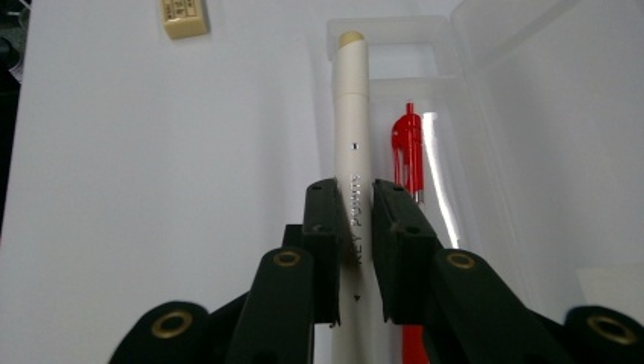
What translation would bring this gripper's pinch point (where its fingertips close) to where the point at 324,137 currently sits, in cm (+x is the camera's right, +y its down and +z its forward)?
(-0.7, -3.1, 7.3)

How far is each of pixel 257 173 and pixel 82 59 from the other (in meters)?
0.128

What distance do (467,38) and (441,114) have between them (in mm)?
45

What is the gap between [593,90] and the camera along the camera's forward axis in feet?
0.402

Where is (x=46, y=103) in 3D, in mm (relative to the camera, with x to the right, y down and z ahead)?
(-154, -44, 184)

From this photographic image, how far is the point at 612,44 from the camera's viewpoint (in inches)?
4.62

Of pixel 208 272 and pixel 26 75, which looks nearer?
pixel 208 272

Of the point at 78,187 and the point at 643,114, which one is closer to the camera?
the point at 643,114

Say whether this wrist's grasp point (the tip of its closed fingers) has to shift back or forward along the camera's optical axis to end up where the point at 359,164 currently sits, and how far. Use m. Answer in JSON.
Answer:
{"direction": "back", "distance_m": 0.018}

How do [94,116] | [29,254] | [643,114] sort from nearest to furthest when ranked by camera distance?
1. [643,114]
2. [29,254]
3. [94,116]

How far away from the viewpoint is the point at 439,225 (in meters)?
0.172

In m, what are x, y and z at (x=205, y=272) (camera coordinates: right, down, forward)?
(-0.056, 0.044, 0.159)

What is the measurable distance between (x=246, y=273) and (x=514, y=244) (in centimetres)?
13.7

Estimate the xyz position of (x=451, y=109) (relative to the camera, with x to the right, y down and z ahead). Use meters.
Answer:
(0.077, -0.042, 0.194)

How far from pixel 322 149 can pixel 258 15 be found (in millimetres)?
101

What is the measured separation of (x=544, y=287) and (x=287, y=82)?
0.168m

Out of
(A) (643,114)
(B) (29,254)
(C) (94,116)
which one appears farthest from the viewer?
(C) (94,116)

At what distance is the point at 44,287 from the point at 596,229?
0.776 ft

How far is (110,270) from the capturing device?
15.7 centimetres

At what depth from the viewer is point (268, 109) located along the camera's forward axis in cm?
18.9

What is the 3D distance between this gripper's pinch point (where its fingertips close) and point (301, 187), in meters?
0.066

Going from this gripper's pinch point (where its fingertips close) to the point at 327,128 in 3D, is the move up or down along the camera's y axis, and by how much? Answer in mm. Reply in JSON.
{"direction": "up", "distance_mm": 37}

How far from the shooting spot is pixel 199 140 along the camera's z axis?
181mm

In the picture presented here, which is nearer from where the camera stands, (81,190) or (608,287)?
(608,287)

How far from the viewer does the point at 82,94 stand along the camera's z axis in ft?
0.612

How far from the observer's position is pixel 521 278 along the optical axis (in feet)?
0.532

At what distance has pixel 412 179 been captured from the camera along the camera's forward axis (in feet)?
0.553
